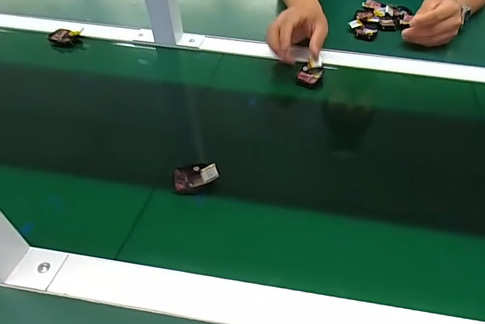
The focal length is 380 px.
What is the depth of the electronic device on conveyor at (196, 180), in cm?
43.8
